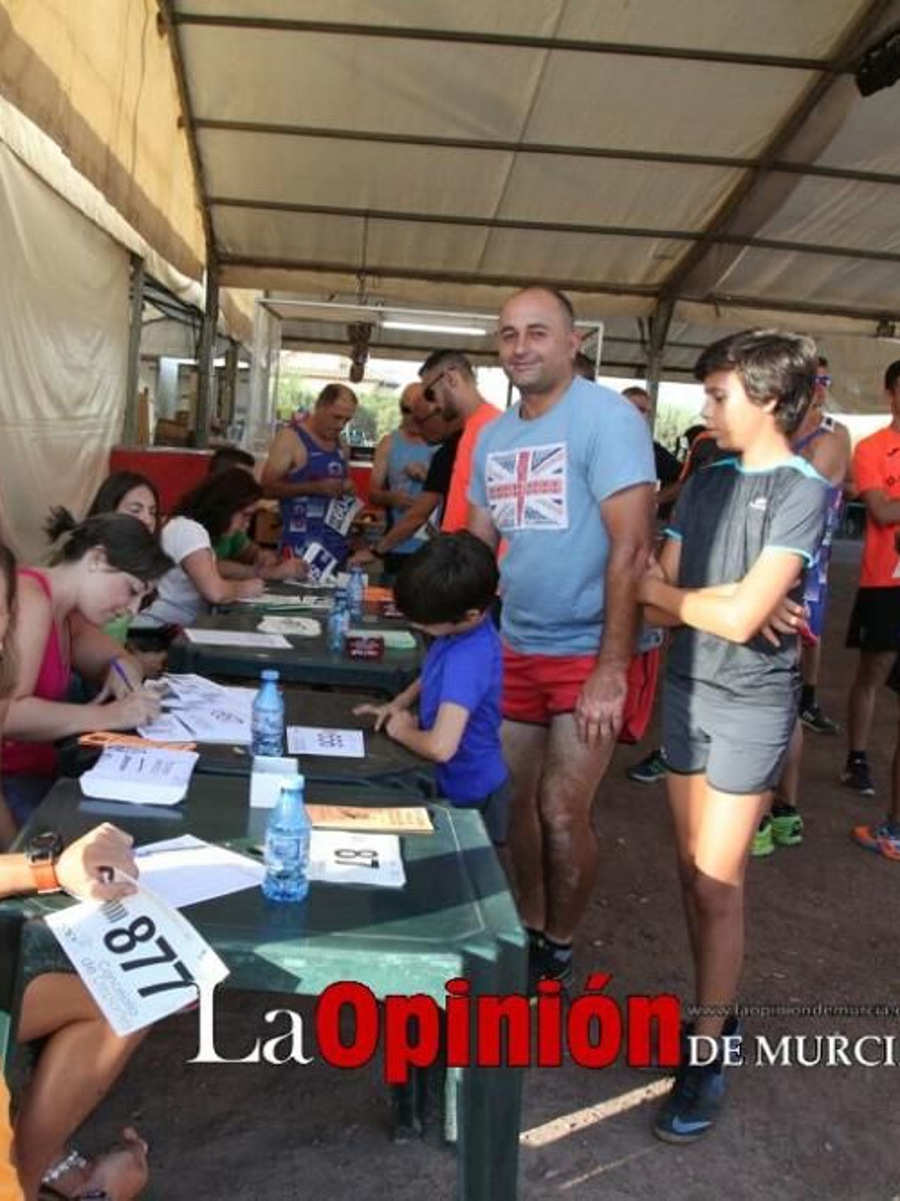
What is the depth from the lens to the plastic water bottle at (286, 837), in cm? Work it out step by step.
Opposite edges: (293, 771), (288, 903)
Physical size parallel to the image plane ~ 19.2 cm
Apparent size = sqrt((293 - 288)**2 + (903 - 771)**2) = 132 px
Focal length ~ 1130 px
Distance = focal length * physical size / apparent size = 1130 * 19.2 / 132 = 164.4 cm
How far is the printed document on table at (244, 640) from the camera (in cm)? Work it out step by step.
Opposite edges: (183, 635), (290, 643)
Physical size parallel to the image plane ~ 33.6 cm
Apparent size = sqrt((290 - 183)**2 + (643 - 635)**2) = 107 px
Distance = focal length * physical size / apparent size = 1130 * 33.6 / 107 = 354.8 cm
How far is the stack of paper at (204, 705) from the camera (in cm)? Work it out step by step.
Opposite edges: (138, 728), (251, 740)
Physical size parallel to the image plane ~ 26.3 cm
Apparent size = sqrt((251 - 138)**2 + (740 - 728)**2) = 114 px
Distance = focal length * physical size / apparent size = 1130 * 26.3 / 114 = 260.7 cm
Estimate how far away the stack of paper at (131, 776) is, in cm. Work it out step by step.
Opposite edges: (79, 777), (189, 785)
Physical size parallel to the image plane ~ 20.7 cm
Apparent size = sqrt((189 - 79)**2 + (785 - 777)**2) = 110 px
Distance = focal length * physical size / apparent size = 1130 * 20.7 / 110 = 212.6 cm
